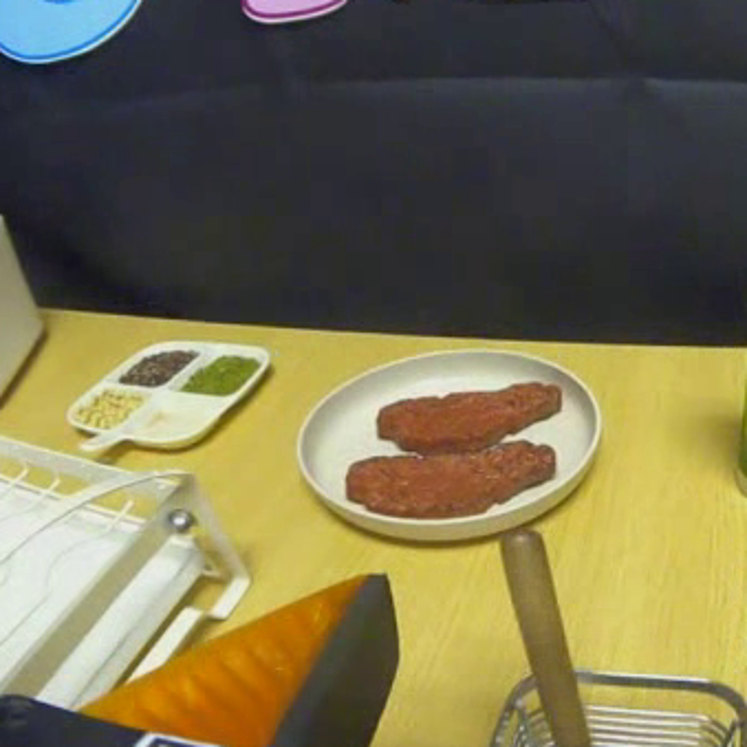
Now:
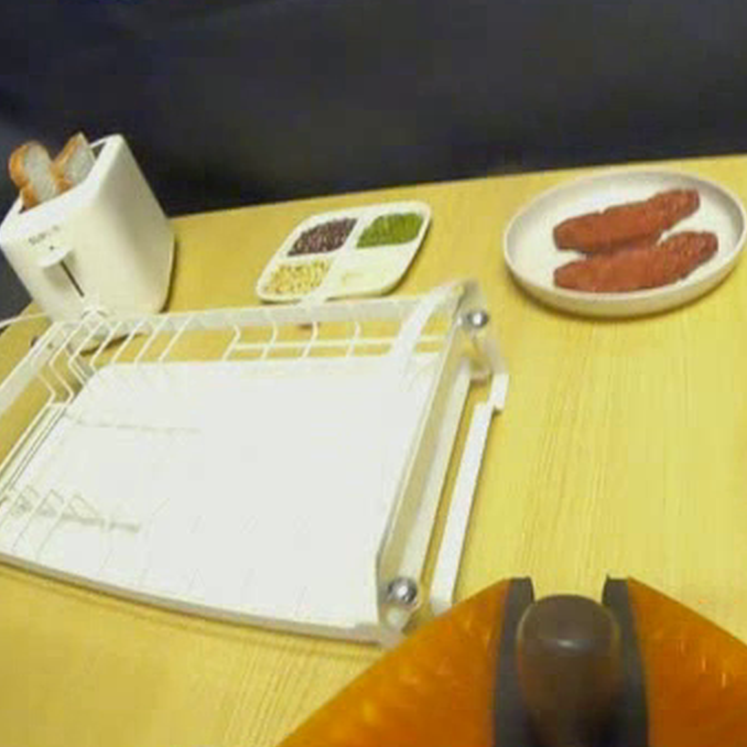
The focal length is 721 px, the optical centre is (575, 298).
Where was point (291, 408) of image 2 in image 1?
[32, 561]
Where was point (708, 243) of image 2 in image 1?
[542, 462]
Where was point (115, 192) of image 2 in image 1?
out of view
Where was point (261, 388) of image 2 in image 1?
[20, 529]
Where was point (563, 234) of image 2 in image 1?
[386, 420]
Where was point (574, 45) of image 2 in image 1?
[472, 183]
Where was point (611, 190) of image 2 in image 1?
[461, 373]
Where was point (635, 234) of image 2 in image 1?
[467, 435]
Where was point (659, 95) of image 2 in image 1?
[567, 253]
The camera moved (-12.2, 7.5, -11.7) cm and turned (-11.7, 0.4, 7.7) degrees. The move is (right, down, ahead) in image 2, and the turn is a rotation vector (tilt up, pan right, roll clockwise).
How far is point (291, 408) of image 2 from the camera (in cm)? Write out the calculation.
Same point in image 1: (32, 561)
Lens distortion: too large to triangulate
Depth by eye ≈ 48.3 cm
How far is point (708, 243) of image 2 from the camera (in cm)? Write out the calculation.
Same point in image 1: (542, 462)
Lens distortion: too large to triangulate
Depth by eye ≈ 55.5 cm
